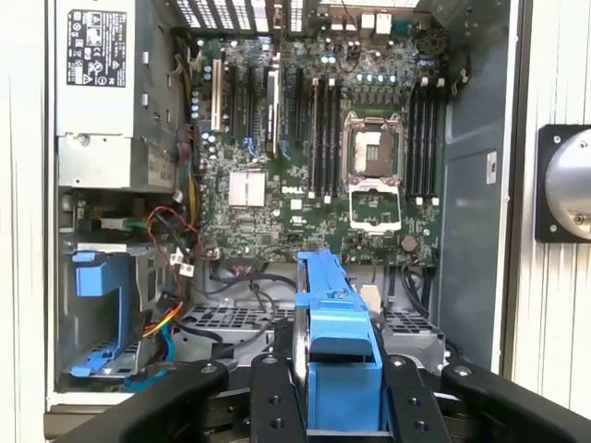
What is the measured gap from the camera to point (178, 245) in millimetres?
391

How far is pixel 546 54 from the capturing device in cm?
48.2

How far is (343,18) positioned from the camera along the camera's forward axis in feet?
1.430

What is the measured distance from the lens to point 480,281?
35.5 centimetres

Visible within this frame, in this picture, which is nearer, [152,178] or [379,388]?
[379,388]

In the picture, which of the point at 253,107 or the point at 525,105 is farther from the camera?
the point at 253,107

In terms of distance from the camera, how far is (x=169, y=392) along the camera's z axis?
8.7cm

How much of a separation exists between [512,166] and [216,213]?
1.077ft

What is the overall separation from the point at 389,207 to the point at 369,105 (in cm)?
13.1

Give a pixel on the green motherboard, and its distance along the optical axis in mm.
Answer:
(305,138), 456 mm

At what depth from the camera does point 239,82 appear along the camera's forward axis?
45.1cm

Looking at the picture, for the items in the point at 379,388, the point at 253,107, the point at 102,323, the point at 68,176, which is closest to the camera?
the point at 379,388

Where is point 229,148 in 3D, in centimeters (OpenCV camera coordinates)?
(-8.6, -9.5, 45.6)

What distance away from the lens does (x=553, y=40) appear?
0.481m

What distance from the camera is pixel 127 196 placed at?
1.334 ft

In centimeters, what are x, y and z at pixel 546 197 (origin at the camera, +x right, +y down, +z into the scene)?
(33.7, -3.6, 48.5)

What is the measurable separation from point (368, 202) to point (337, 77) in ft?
0.534

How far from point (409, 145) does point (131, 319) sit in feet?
1.265
